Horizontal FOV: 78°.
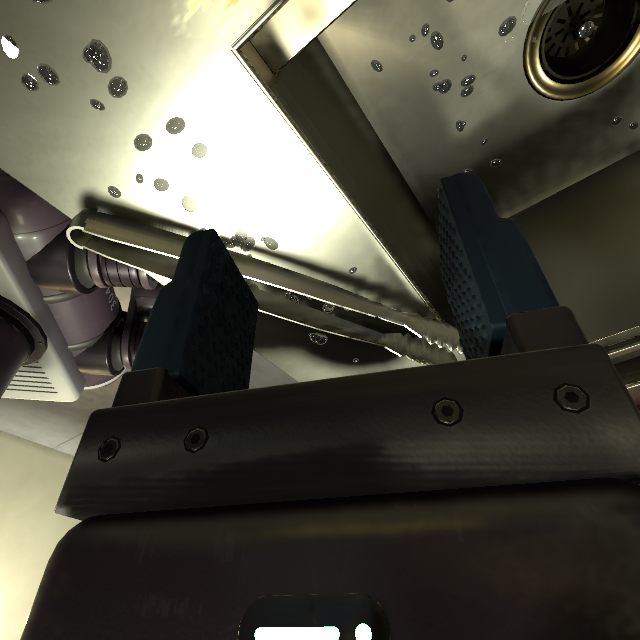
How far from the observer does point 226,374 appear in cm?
11.2

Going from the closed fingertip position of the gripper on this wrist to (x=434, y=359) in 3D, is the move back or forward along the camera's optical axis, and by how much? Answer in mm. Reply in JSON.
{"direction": "forward", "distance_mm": 186}

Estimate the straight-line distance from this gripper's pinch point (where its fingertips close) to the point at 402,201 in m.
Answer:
0.292

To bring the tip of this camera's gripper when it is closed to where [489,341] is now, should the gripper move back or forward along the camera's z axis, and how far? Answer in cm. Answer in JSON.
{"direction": "back", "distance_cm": 4.8}

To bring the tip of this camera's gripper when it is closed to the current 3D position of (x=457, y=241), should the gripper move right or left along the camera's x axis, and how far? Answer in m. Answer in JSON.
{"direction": "right", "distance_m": 0.029}

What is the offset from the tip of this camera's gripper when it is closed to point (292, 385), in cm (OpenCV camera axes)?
(-1.0, 3.5, -5.8)

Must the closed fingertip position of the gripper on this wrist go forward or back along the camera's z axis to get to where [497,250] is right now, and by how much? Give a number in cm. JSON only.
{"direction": "back", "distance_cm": 4.3}

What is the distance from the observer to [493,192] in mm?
482

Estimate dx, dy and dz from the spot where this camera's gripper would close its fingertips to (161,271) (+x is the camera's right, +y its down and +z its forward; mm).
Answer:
(-103, -7, 114)

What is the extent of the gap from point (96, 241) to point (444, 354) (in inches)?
10.35

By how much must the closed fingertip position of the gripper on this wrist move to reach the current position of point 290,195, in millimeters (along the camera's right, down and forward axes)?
(-22, -48, 94)

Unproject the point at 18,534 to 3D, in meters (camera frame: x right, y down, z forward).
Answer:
(-1.514, 1.077, 1.963)

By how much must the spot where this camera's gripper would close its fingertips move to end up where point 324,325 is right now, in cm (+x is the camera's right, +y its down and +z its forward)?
(-0.2, 2.7, 15.4)

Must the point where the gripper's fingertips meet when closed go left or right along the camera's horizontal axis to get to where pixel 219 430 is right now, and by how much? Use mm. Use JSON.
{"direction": "left", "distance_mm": 23}

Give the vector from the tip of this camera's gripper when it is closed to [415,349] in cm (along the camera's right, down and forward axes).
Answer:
(7.1, 4.7, 18.2)

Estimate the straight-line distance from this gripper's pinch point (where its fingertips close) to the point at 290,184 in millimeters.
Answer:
105

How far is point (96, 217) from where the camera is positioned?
0.219m

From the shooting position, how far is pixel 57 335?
0.656 metres
